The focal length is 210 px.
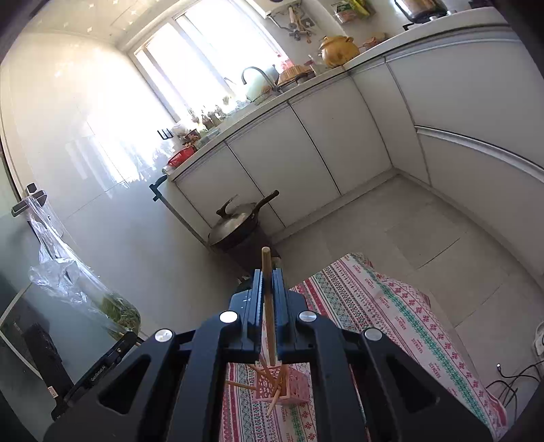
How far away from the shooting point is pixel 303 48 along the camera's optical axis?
1.200 meters

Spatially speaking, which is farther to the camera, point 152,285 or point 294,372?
point 152,285

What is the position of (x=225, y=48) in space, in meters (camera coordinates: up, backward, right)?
(1.465, -1.257, -0.360)

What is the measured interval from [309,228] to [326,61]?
1044 millimetres

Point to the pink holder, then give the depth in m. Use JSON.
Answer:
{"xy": [292, 384], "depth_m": 0.305}

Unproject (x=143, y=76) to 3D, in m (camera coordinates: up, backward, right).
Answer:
(1.395, -1.328, -1.176)

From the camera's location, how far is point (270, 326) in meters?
0.125

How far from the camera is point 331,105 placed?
3.203 ft

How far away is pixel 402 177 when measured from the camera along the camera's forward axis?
112.6 cm

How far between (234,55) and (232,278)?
171.5 cm

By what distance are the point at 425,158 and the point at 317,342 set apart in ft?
3.367

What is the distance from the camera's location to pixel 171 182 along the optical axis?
1153 millimetres

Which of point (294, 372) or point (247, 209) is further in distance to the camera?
point (247, 209)

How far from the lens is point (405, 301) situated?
377mm

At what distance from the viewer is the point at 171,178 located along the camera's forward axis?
3.769 feet

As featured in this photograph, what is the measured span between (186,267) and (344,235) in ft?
2.747

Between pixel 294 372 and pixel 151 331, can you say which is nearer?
pixel 294 372

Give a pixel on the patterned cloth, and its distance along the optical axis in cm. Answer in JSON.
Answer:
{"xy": [391, 306], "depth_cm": 39.1}

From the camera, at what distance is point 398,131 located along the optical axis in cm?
82.0
